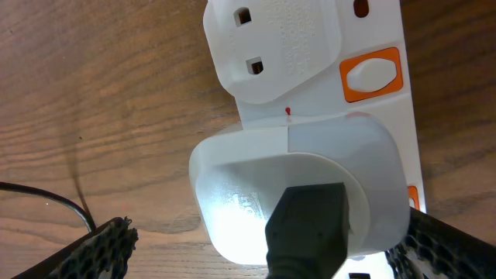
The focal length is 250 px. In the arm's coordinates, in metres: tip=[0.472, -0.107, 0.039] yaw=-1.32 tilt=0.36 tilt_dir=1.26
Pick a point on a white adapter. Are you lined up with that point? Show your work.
White adapter: pixel (308, 54)
Going straight down, the gripper lands at: (245, 230)
Offset right in the picture ≈ 0.018 m
Offset up in the picture ≈ 0.063 m
Picture right, in the arm's axes = (cos(yaw), sin(yaw)) = (cos(-1.32), sin(-1.32)) = (0.248, -0.969)
Picture up, in the arm's axes = (-sin(yaw), cos(yaw)) = (0.969, 0.248)
Move = offset right × picture right + offset up × picture up = 0.018 × (0.248, -0.969) + 0.063 × (0.969, 0.248) = (0.066, -0.002) m
New position = tip + move = (0.472, -0.107) + (0.066, -0.002) = (0.538, -0.109) m
Distance to move = √(0.066² + (-0.002)²) = 0.066 m
Lined up (within 0.02 m)? 0.066 ≥ 0.02, so no
